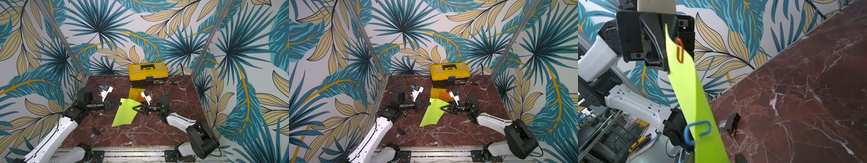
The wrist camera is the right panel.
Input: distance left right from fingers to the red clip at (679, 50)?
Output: 2.6 centimetres to the left
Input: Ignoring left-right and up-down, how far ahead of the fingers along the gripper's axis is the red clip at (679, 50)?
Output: 4.1 centimetres
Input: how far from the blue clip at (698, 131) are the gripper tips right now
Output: 3.1 centimetres
